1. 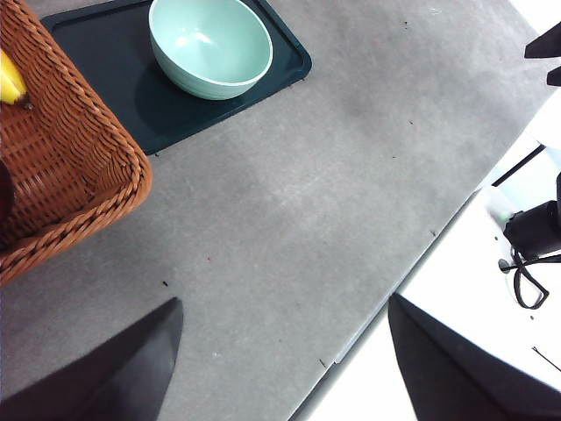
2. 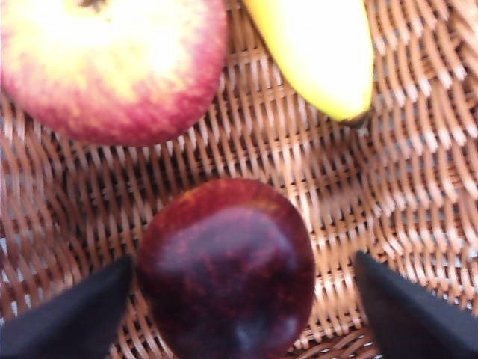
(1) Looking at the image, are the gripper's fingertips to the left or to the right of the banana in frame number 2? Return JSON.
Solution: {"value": "left"}
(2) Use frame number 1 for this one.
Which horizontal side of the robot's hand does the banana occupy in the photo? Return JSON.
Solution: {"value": "left"}
